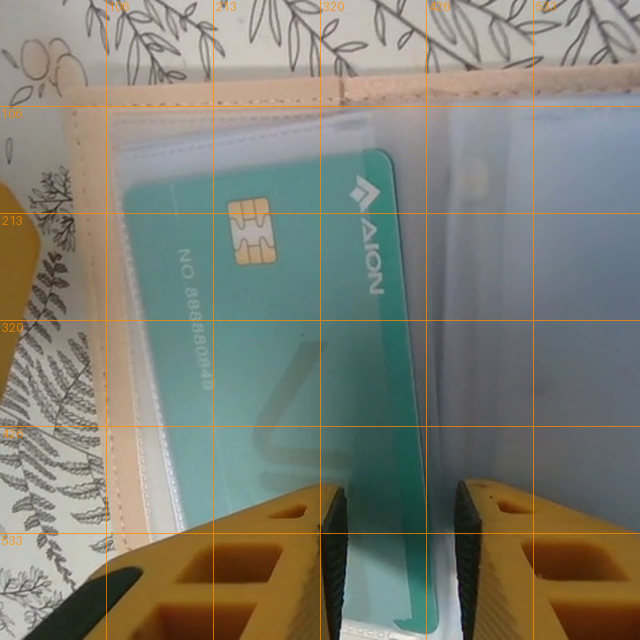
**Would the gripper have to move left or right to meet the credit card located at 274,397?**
Left.

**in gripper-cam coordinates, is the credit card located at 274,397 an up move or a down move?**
Up.

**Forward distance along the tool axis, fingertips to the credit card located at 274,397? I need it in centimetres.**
1.4 centimeters.

